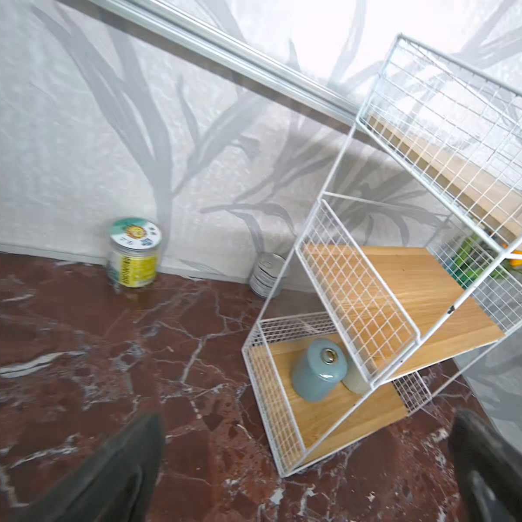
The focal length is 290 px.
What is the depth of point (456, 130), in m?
0.580
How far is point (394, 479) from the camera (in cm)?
49.1
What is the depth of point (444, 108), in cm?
54.6
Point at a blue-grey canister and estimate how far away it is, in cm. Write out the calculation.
Pixel: (320, 368)
Edge pixels: (301, 356), (335, 385)
Size in the image = sqrt((335 - 301)^2 + (385 - 356)^2) = 45 px
Real size: about 6.8 cm
Distance = focal length * real size / size in the image = 290 * 6.8 / 45 = 43.8 cm
